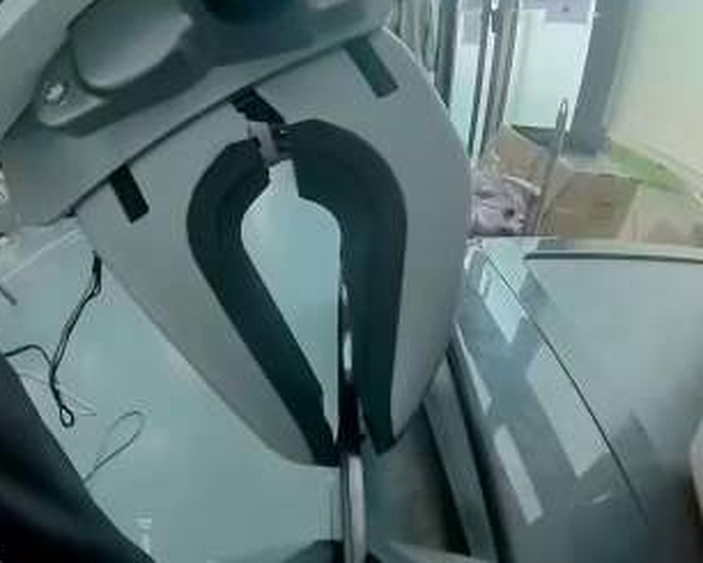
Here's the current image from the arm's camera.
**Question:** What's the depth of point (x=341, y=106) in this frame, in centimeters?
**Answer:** 10 centimeters.

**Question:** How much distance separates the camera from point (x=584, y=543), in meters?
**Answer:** 0.06 meters.

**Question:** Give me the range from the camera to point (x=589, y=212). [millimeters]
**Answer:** 912 millimeters.

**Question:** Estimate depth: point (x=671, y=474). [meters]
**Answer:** 0.07 meters.

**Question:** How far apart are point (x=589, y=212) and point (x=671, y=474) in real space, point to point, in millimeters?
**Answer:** 1056 millimeters.

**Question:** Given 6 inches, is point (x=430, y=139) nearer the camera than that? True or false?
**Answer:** True.

